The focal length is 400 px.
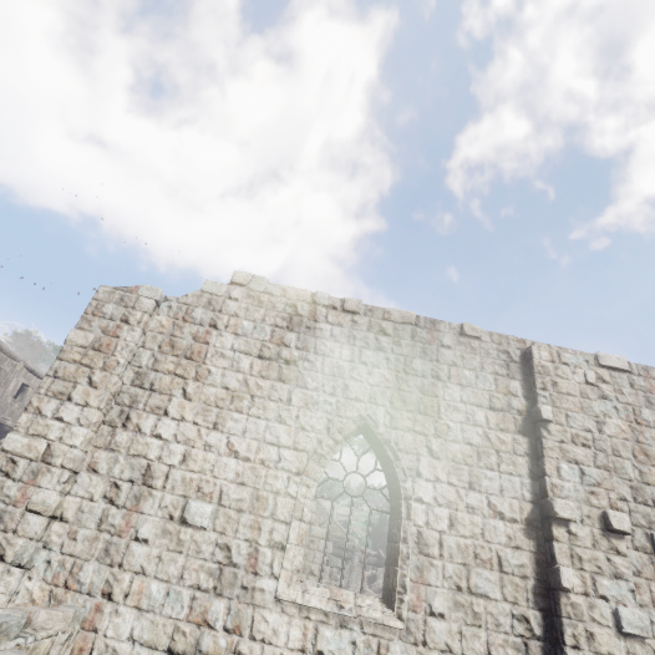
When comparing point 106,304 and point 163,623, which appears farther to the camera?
point 106,304

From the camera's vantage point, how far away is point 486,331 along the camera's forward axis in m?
9.49

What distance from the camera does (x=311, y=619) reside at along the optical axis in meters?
6.40

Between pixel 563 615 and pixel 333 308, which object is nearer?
pixel 563 615

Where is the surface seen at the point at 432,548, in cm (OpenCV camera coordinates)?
(182, 386, 704)

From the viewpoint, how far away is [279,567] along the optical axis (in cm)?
671

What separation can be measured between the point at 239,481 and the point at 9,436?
408cm

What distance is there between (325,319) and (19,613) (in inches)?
268

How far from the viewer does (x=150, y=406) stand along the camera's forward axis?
7.75 m

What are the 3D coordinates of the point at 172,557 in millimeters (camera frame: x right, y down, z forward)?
(-2564, 3799, 6592)

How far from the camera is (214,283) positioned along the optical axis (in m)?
9.32

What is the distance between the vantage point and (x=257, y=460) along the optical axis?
7.51 m

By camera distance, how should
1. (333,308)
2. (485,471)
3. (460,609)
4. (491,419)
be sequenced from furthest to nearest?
(333,308) > (491,419) > (485,471) > (460,609)

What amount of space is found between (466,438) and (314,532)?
33.1 ft

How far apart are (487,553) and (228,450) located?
496cm

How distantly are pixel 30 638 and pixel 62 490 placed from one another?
2.23 m

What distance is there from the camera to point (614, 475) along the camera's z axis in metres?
7.97

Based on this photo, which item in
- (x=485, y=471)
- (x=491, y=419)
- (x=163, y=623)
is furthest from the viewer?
(x=491, y=419)

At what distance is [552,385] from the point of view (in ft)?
28.2

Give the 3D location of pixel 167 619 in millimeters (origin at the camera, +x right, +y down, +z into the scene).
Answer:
(-2480, 4522, 6192)

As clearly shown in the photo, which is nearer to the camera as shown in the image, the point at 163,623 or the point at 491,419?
the point at 163,623

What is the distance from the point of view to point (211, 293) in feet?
30.2

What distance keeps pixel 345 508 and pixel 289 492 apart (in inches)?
2220
